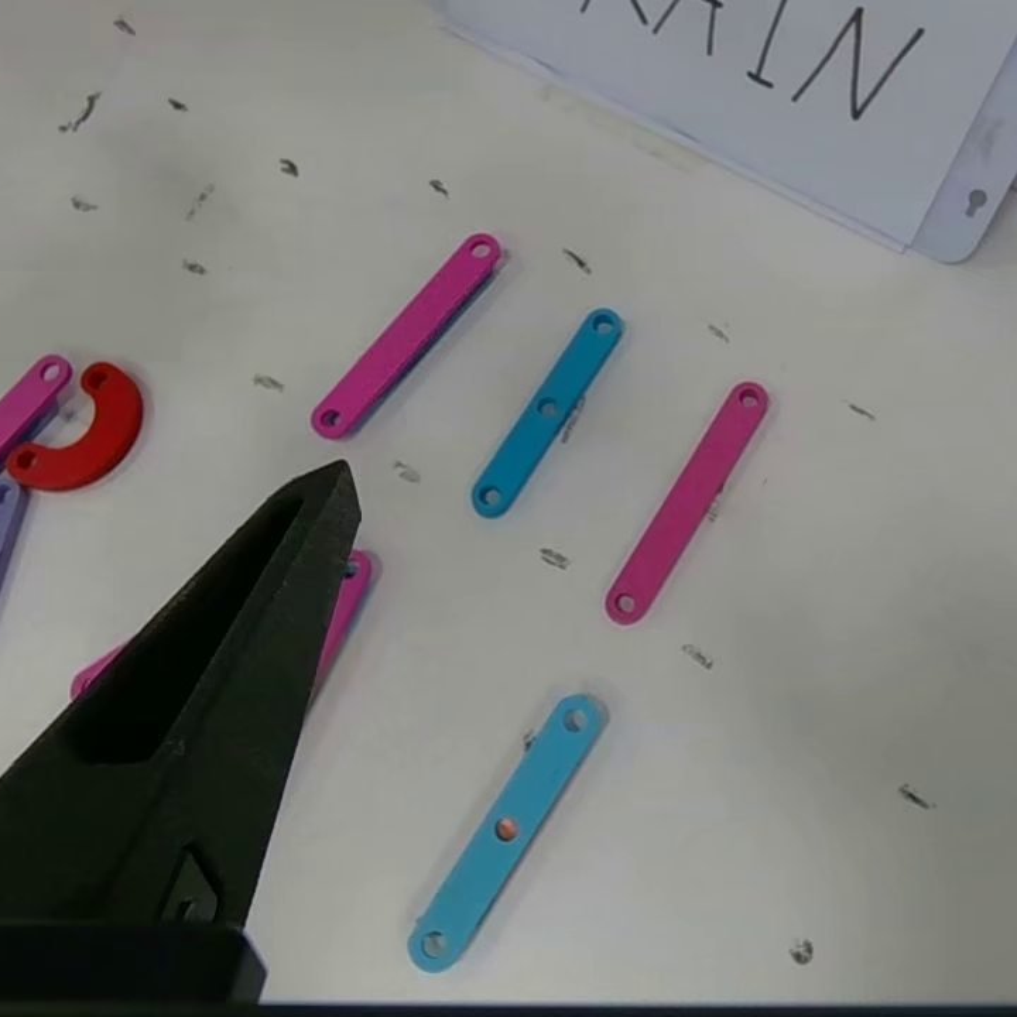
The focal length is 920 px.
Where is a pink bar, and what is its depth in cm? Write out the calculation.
Pixel: (705, 475)
Edge pixels: (616, 620), (758, 385)
Size in pixels = √((758 - 616)² + (620 - 385)²) = 275 px
True size ≈ 12.9 cm
Depth = focal length × true size / size in pixels = 920 × 12.9 / 275 = 43.2 cm
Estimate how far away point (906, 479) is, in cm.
41.8
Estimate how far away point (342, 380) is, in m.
0.437
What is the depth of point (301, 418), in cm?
44.3
